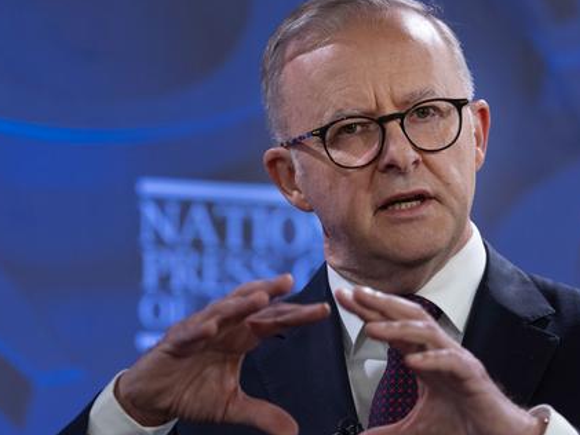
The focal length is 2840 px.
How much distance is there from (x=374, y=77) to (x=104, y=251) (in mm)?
2563

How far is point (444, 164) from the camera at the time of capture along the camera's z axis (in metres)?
4.67

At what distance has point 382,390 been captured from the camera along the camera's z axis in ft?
14.9

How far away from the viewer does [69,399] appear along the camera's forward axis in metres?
7.10

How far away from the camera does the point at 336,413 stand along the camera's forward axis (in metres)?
4.61

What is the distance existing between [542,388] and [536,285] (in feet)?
1.45

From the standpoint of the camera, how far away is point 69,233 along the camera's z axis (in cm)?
721

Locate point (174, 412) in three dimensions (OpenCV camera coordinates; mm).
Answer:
(-170, 286, 4171)

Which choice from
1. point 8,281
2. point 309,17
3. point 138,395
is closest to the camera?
point 138,395

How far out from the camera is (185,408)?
4.12 m

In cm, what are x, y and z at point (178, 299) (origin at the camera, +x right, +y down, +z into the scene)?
(-28, 21, 722)

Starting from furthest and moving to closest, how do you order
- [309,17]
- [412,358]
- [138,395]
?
[309,17]
[138,395]
[412,358]

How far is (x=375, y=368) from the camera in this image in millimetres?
4767

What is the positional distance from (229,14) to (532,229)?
1.02 meters

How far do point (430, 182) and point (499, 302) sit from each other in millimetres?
261

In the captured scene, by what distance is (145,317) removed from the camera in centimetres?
719

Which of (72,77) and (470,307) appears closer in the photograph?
(470,307)

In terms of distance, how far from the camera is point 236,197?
24.3 ft

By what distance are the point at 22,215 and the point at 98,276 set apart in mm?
245

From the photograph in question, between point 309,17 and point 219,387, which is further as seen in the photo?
point 309,17

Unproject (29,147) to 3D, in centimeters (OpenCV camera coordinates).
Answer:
(-67, -18, 729)

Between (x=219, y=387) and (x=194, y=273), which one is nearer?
(x=219, y=387)

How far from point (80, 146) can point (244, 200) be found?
17.7 inches
